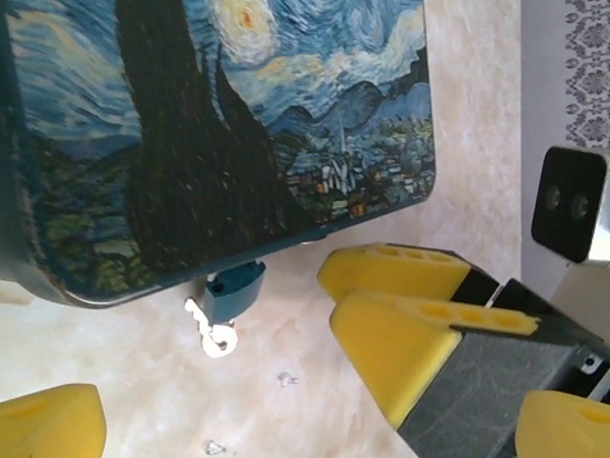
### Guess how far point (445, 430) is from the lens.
Roughly 14.9 cm.

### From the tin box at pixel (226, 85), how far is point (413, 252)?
approx 12.9 cm

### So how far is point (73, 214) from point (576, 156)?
roughly 17.0 cm

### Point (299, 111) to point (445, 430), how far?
10.4 cm or so.

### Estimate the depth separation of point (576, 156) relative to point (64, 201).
The gap is 9.1 cm.

